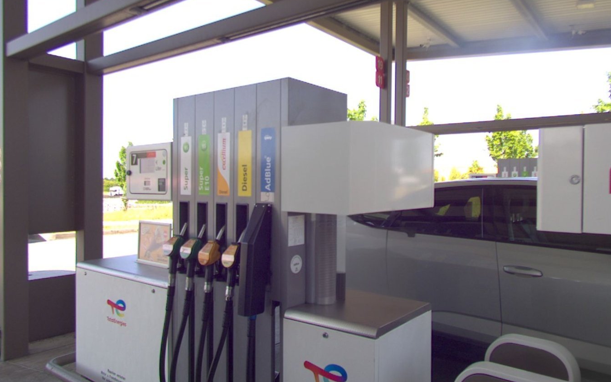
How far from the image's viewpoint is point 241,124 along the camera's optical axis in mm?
2371

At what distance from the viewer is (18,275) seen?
798 centimetres

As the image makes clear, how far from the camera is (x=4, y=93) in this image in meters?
3.86

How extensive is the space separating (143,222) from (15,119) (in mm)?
1634

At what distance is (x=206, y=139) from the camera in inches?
100

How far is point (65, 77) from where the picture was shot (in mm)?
4461

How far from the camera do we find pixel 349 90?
2.10m

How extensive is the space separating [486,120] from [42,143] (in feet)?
23.0

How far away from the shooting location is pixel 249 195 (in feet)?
7.64

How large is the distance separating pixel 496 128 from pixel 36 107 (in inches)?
303

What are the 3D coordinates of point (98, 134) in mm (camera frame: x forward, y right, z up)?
(4517, -2074, 550)

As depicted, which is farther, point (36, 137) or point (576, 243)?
point (36, 137)

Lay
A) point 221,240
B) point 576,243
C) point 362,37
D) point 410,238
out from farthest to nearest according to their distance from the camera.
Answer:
point 221,240, point 410,238, point 576,243, point 362,37

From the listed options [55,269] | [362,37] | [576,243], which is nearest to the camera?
[362,37]

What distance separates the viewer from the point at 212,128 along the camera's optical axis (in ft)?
8.30

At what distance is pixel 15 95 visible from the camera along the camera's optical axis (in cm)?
392

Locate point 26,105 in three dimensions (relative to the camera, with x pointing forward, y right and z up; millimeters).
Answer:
(4000, -2467, 734)

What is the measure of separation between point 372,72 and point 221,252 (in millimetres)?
9317

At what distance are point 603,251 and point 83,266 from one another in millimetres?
8711

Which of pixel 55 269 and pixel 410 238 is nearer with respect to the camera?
pixel 410 238

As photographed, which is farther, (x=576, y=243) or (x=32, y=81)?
(x=32, y=81)

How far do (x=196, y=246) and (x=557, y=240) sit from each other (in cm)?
1025

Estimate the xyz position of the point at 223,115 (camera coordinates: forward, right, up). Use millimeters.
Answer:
(2412, -439, 392)
